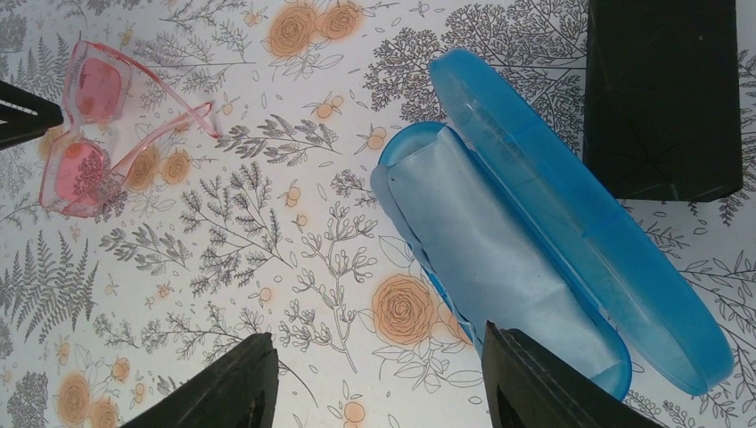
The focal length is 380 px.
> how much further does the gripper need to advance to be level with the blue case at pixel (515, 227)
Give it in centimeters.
About 10.2 cm, forward only.
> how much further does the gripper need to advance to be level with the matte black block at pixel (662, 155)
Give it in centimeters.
About 7.9 cm, forward only.
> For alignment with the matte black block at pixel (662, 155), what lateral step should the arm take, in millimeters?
It comes to 109 mm to the right.
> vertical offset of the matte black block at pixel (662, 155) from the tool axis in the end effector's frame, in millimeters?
Go 29 mm up.
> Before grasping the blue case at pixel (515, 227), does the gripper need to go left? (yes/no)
No.
